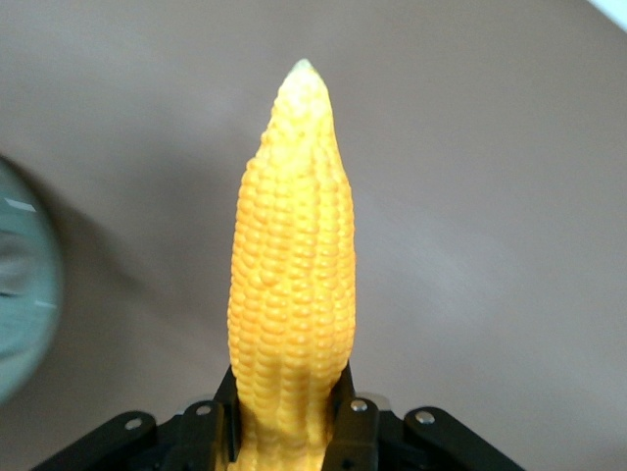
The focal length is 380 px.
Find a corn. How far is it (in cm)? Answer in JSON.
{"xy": [292, 267], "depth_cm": 11.9}
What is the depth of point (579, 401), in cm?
35.7
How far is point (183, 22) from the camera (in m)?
0.31
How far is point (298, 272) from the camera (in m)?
0.12
